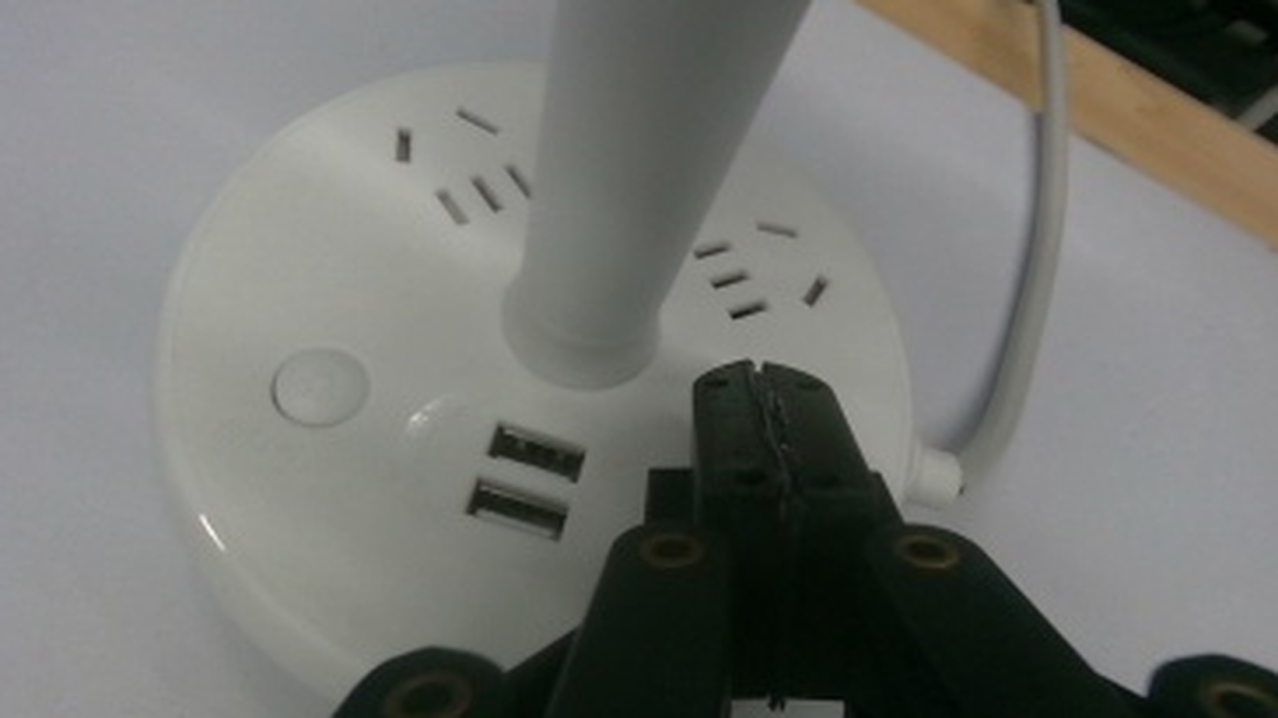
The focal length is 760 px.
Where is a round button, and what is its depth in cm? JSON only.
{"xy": [320, 387], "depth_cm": 10.2}
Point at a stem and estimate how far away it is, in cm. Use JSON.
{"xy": [656, 145], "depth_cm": 6.2}
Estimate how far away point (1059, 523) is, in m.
0.16
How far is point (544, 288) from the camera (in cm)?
10.1
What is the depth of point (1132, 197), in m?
0.23
